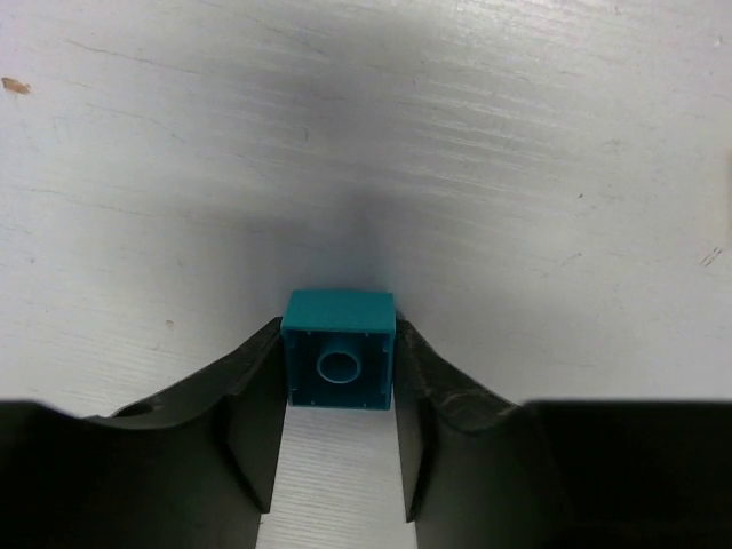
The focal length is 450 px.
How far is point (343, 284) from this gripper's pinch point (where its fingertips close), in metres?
0.017

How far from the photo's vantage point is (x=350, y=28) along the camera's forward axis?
0.106 meters

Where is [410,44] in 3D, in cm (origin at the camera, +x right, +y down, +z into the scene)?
(1.3, -5.6, 10.7)

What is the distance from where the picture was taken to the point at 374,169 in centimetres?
12.3

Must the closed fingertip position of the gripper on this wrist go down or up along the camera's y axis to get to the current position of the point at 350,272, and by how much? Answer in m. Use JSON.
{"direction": "up", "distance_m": 0.019}

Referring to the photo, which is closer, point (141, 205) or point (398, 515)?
point (141, 205)

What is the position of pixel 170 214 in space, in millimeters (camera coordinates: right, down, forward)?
(-56, -19, 133)

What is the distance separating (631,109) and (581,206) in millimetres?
27

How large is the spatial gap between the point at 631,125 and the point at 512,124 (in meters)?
0.030

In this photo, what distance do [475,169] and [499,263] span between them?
31 millimetres

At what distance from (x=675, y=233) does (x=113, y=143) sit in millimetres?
161

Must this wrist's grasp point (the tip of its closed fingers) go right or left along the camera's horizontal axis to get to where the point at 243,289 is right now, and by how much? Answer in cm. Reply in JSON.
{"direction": "left", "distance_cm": 3.2}

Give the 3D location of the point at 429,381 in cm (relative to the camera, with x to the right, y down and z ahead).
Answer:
(1.5, 2.1, 9.1)

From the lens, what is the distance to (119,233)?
0.137 meters

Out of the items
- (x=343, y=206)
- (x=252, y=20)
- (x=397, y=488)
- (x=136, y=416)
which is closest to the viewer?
(x=136, y=416)

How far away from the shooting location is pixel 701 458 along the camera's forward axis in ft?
0.104

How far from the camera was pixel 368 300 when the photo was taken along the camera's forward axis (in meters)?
0.138

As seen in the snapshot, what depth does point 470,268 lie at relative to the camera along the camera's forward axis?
0.450 ft

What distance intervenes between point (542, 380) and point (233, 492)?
118 millimetres

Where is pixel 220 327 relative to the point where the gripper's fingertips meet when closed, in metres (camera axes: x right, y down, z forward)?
(-0.042, 0.000, 0.005)

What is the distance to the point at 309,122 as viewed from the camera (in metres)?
0.118

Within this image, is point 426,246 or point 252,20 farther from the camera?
point 426,246

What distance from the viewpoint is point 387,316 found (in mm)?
131

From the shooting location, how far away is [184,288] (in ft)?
0.481

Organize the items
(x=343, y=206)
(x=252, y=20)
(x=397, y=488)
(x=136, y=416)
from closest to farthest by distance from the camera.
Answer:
(x=136, y=416) → (x=252, y=20) → (x=343, y=206) → (x=397, y=488)

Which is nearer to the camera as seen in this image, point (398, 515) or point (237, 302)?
point (237, 302)

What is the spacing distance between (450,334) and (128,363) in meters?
0.117
